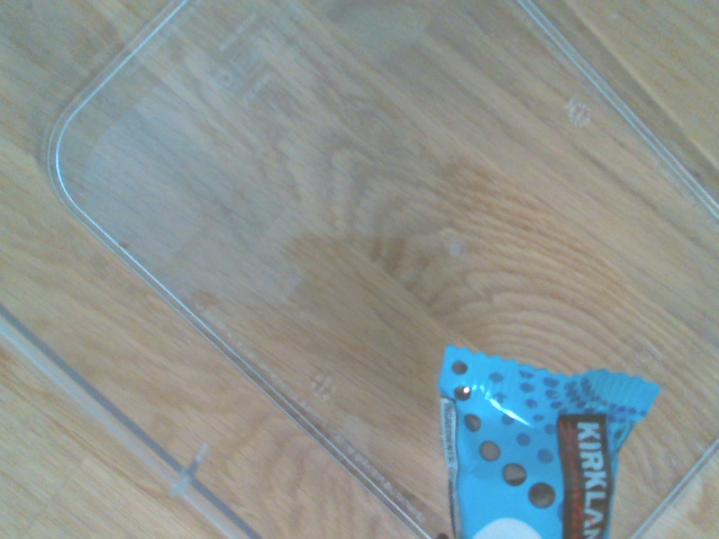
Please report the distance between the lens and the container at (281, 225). around 22.4 centimeters
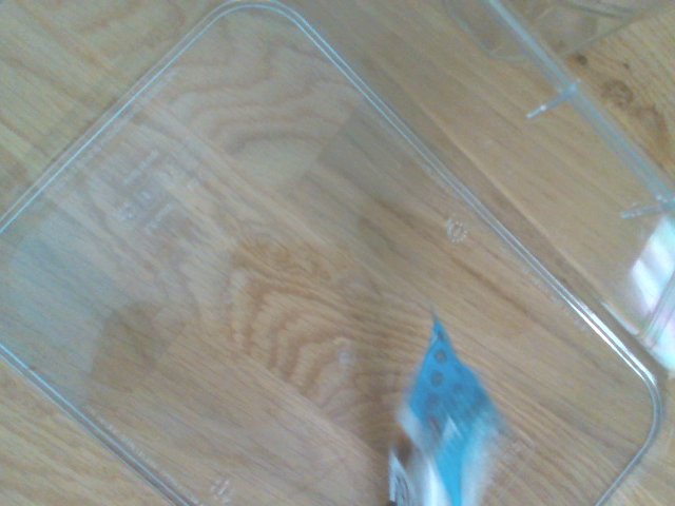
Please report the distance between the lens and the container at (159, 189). around 22.5 centimeters
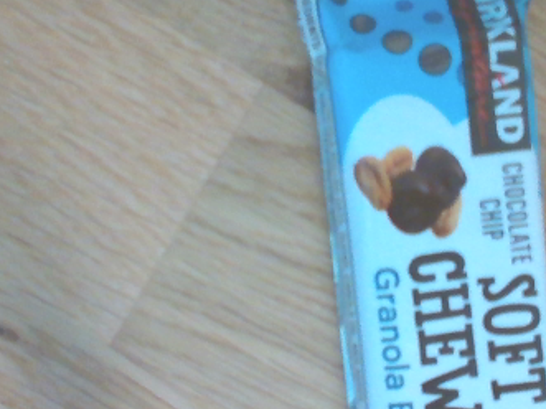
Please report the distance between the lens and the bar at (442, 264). around 15.5 centimeters
